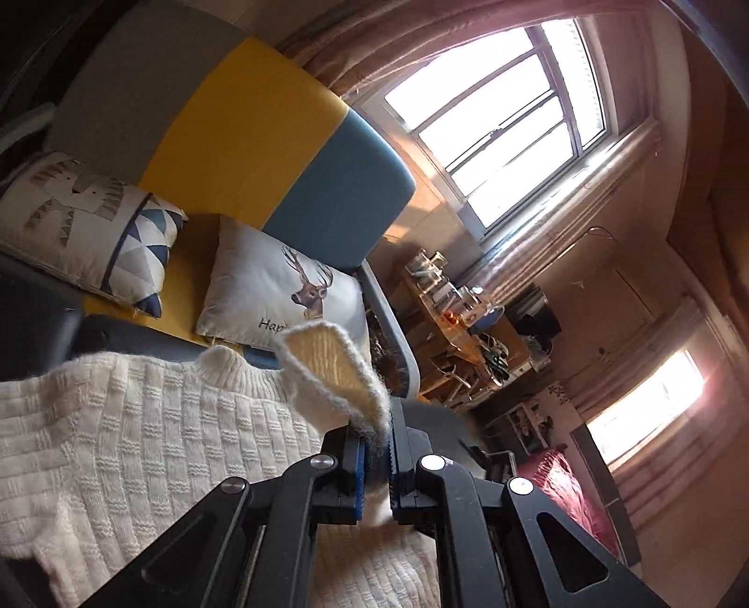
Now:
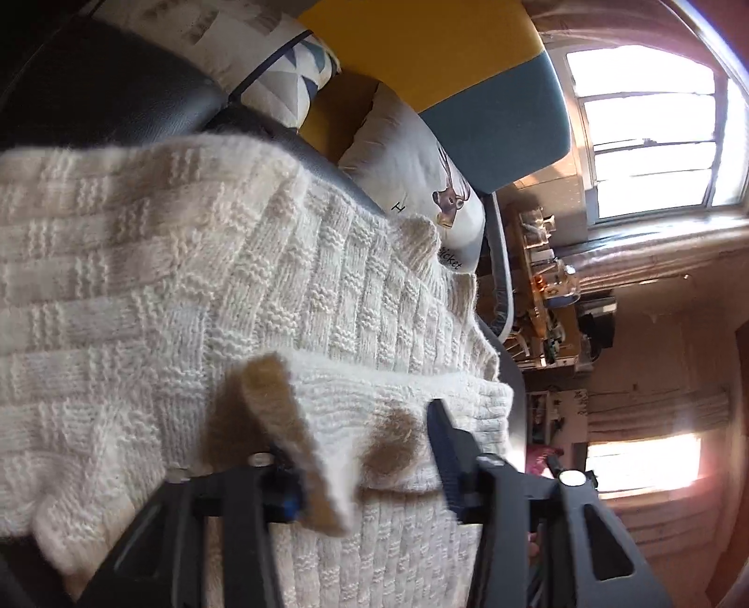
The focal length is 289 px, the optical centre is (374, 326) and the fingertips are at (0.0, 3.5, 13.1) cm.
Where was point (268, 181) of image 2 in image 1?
[102, 375]
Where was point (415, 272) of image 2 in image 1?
[227, 389]
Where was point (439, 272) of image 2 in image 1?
[261, 378]
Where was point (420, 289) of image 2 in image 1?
[236, 399]
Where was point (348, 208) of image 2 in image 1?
[158, 368]
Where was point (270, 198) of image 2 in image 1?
[107, 383]
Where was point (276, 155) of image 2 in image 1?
[100, 360]
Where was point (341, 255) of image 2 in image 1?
[161, 400]
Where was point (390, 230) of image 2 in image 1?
[196, 368]
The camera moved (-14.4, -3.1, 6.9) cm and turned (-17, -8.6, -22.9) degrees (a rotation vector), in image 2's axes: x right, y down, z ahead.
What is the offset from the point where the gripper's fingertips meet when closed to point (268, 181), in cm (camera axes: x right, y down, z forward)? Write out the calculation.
Match in image 1: (102, 375)
Lens distortion: too large to triangulate
Depth ≈ 11.2 cm
Right of the camera ≈ -4.8 cm
Down from the camera ≈ -6.6 cm
Offset = (right, down, depth) - fingertips = (-4.8, -6.6, 11.2) - (0.0, 3.5, 13.1) = (-4.8, -10.1, -1.9) cm
Between the fingers? no
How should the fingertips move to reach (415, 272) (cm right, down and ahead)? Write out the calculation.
Match in image 1: (227, 389)
Lens distortion: too large to triangulate
Depth ≈ 22.4 cm
Right of the camera ≈ 3.3 cm
Down from the camera ≈ -4.3 cm
Offset = (right, down, depth) - fingertips = (3.3, -4.3, 22.4) - (0.0, 3.5, 13.1) = (3.3, -7.8, 9.3) cm
Between the fingers? no
